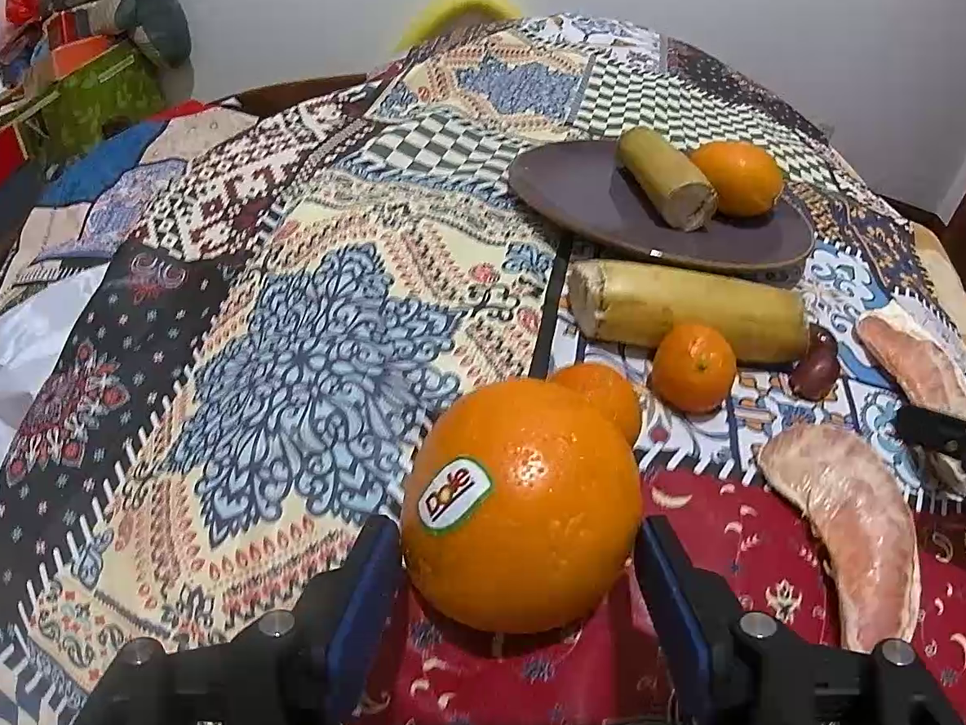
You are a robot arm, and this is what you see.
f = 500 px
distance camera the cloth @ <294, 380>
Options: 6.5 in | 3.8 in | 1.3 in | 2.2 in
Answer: 6.5 in
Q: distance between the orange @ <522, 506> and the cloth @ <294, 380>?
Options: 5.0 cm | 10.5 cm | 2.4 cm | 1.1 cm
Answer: 10.5 cm
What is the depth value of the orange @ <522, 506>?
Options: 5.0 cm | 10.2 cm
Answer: 10.2 cm
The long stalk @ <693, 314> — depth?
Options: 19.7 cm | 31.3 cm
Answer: 19.7 cm
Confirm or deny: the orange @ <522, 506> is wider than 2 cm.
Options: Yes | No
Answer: Yes
